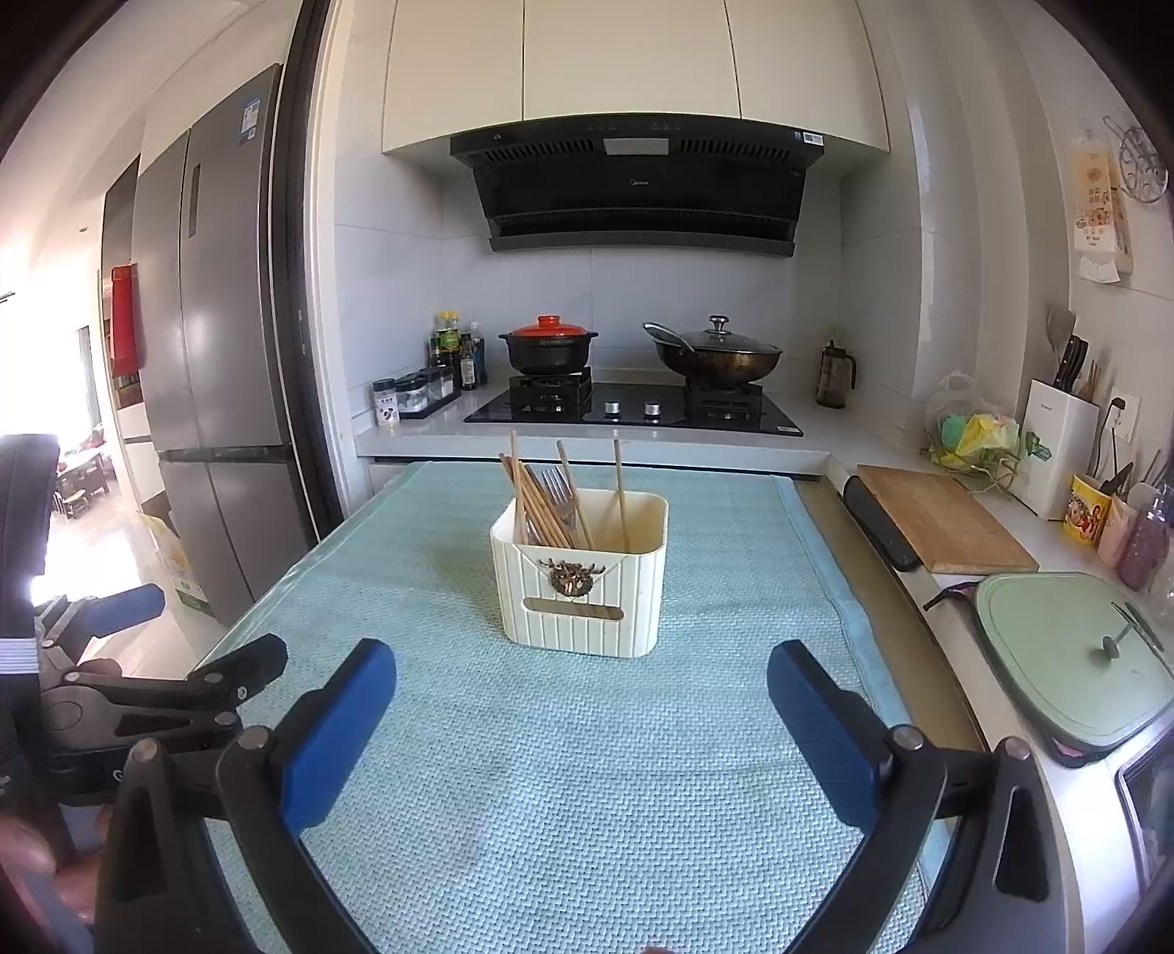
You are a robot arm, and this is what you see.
Given the stove at (x=556, y=398) and the wooden cutting board, return the one closer to the camera. the wooden cutting board
is the red-lidded pot thinner than 12 centimetres across
Yes or no? no
Looking at this photo, what's the depth of the red-lidded pot? Write numbers in words. one hundred two centimetres
